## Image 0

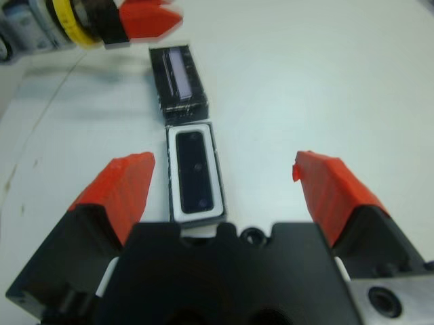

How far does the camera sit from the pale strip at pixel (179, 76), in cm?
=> About 25.1cm.
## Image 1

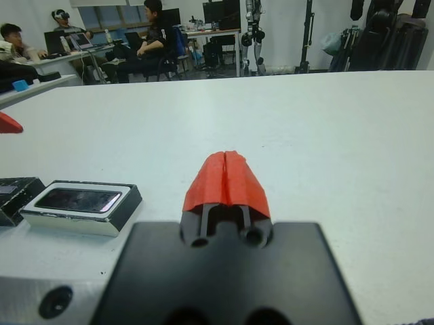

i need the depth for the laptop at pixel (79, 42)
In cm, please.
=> 243.8cm or so.
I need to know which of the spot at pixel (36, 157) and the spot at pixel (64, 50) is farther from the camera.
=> The spot at pixel (64, 50) sits farther back.
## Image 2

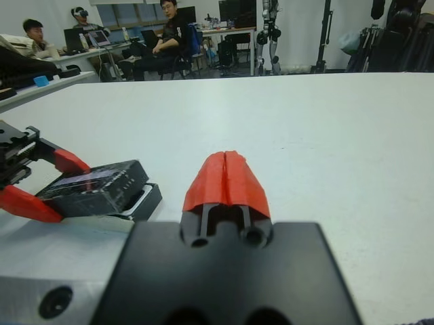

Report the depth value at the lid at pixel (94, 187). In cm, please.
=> That's 17.2cm.
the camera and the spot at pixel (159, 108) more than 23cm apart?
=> yes
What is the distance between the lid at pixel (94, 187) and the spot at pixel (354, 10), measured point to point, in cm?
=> It's about 328.3cm.
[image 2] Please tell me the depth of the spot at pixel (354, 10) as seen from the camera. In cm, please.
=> It's roughly 228.5cm from the lens.
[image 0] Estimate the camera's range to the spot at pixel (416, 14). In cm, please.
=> 47.6cm, roughly.
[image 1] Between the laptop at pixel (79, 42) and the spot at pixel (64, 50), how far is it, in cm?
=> It's about 24.2cm.
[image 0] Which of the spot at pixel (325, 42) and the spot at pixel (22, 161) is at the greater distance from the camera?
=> The more distant is the spot at pixel (325, 42).
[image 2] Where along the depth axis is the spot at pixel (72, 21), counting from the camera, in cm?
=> The camera is 277.0cm from the spot at pixel (72, 21).
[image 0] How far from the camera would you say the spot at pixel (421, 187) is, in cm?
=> That's 23.2cm.
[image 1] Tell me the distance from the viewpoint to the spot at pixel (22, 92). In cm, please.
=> Around 80.0cm.
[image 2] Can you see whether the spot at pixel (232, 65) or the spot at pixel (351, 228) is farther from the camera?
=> The spot at pixel (232, 65) is deeper.
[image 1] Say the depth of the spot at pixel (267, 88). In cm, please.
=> Around 51.4cm.
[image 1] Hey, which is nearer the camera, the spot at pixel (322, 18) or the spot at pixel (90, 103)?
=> Pretty sure it's the spot at pixel (90, 103).
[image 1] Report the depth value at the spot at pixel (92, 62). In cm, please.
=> Close to 266.5cm.
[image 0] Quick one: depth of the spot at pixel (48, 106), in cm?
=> 24.1cm, roughly.
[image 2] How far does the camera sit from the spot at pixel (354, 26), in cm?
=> About 236.4cm.
